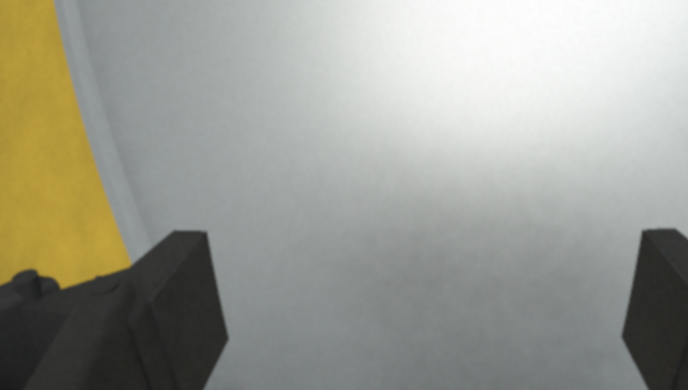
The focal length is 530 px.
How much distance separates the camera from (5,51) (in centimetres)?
21.4

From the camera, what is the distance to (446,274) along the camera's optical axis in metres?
0.17

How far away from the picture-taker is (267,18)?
0.574ft

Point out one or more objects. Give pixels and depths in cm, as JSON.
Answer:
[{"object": "tray", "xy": [423, 142], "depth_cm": 16.5}]

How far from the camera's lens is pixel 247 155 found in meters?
0.18

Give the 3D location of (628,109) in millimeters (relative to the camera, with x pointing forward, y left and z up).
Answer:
(147, -88, 27)

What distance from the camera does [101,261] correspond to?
0.676 feet

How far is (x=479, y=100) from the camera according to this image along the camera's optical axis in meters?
0.16

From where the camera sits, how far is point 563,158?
0.505 ft

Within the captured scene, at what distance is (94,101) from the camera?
0.19 m

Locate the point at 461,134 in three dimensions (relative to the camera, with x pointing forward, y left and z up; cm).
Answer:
(16.2, -3.6, 1.9)

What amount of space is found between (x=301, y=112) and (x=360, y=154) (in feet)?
0.08
